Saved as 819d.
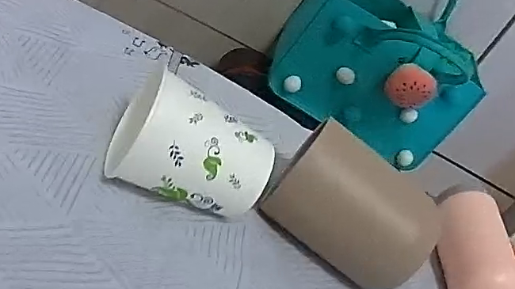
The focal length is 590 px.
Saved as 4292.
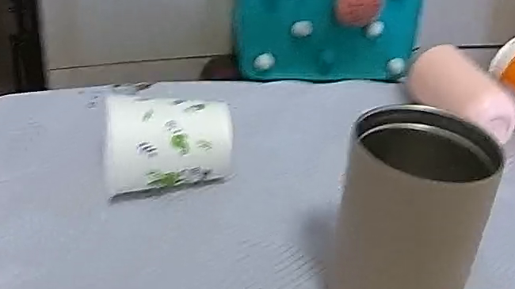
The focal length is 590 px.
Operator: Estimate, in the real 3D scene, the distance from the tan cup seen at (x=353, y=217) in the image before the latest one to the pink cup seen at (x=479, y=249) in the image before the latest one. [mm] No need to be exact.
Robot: The actual distance between the tan cup seen at (x=353, y=217) in the image before the latest one and the pink cup seen at (x=479, y=249) in the image before the latest one is close to 147 mm.
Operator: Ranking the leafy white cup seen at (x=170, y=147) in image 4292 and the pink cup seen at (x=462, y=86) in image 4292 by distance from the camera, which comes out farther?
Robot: For the leafy white cup seen at (x=170, y=147) in image 4292 versus the pink cup seen at (x=462, y=86) in image 4292, the deeper object is the pink cup.
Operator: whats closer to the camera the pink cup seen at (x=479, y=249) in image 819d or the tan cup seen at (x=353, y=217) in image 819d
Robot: Weighing the pink cup seen at (x=479, y=249) in image 819d against the tan cup seen at (x=353, y=217) in image 819d for camera distance, the nearer is the tan cup.
